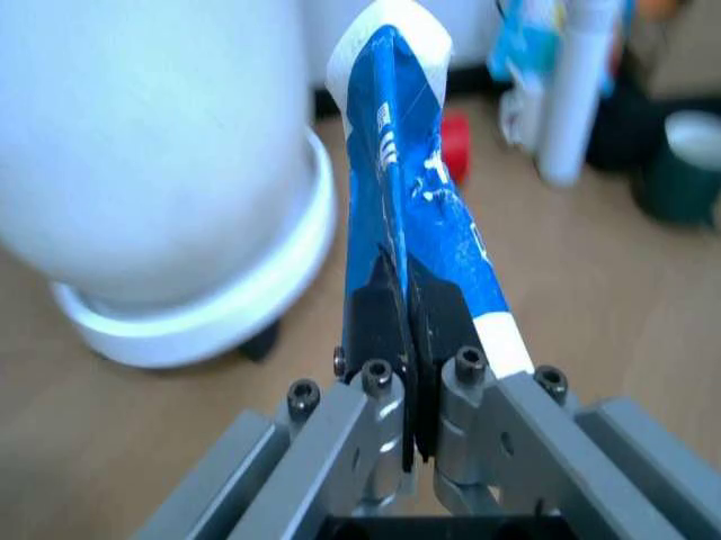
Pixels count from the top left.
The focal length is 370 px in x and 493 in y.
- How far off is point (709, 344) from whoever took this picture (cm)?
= 42.9
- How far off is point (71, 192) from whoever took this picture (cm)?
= 30.4
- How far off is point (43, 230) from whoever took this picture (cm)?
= 32.8
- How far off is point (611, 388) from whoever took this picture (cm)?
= 41.3
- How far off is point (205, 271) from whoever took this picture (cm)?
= 39.4
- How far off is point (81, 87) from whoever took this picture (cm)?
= 26.5
